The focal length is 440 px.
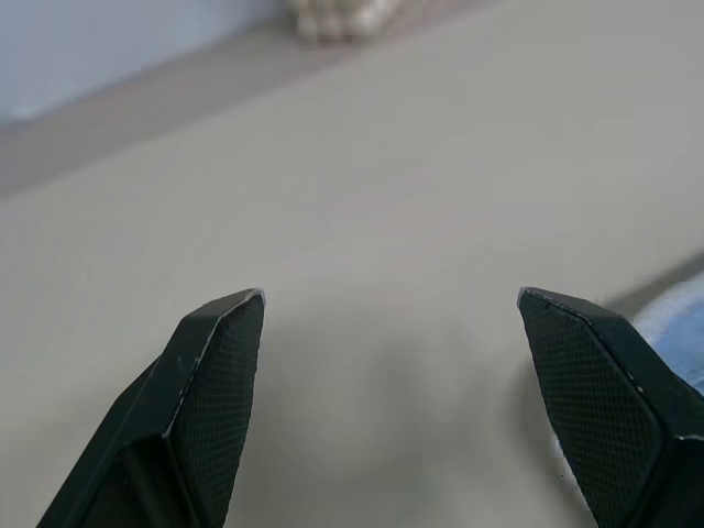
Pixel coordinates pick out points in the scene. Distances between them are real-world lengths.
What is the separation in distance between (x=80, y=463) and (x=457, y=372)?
101mm

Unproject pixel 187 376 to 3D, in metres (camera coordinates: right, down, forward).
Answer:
(-0.024, 0.016, 0.063)

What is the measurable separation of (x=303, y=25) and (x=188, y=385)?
0.42 metres

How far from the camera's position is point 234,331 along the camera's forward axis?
8.1 cm

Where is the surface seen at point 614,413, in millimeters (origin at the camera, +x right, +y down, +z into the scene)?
(40, 23, 66)

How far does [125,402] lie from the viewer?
0.06 m

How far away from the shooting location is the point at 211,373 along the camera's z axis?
6.8 cm

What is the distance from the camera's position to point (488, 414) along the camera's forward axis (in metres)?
0.12

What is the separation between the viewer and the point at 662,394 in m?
0.06

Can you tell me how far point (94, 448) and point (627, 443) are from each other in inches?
2.98

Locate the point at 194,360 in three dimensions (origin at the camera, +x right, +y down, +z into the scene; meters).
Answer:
(-0.024, 0.014, 0.066)

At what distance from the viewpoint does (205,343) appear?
69mm

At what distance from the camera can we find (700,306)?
0.13 m

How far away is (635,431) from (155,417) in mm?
68

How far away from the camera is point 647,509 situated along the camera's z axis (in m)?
0.06

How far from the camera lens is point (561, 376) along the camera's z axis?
0.272 ft

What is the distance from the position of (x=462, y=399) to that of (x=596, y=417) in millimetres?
57
